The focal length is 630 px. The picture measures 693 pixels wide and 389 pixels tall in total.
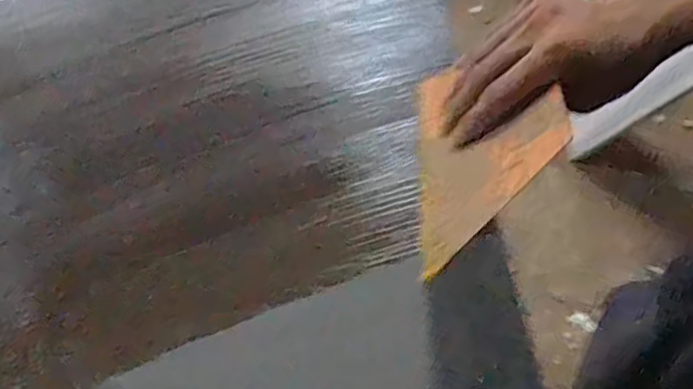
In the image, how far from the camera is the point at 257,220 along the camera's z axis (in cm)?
55.0

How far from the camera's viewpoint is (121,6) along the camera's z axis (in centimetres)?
66.1

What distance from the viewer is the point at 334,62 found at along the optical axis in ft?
1.94

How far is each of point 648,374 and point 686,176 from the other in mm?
150

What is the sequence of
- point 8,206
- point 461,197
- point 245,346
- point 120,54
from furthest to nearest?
point 120,54 → point 8,206 → point 245,346 → point 461,197

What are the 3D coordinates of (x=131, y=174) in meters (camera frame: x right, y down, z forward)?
(-0.199, -0.019, 0.578)

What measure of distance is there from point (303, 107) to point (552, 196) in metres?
0.24

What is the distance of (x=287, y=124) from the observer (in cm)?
57.7

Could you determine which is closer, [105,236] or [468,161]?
[468,161]

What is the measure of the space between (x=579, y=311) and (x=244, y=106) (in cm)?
34.0

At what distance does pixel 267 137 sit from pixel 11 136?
0.24 meters

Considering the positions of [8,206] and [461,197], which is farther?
[8,206]

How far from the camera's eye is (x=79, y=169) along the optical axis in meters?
0.58

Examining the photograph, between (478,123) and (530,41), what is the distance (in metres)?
0.06

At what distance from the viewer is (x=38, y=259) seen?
0.55m

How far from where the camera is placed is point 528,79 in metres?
0.39

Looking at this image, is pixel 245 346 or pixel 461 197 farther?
pixel 245 346

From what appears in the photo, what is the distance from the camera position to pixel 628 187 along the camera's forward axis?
1.436ft

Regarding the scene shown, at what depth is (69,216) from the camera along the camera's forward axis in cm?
56.3

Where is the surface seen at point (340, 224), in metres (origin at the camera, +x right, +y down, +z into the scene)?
(-0.005, 0.025, 0.526)

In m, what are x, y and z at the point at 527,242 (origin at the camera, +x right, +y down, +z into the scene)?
(0.139, 0.037, 0.482)

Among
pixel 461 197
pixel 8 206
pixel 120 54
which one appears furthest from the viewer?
pixel 120 54

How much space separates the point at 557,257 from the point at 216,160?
0.31 m
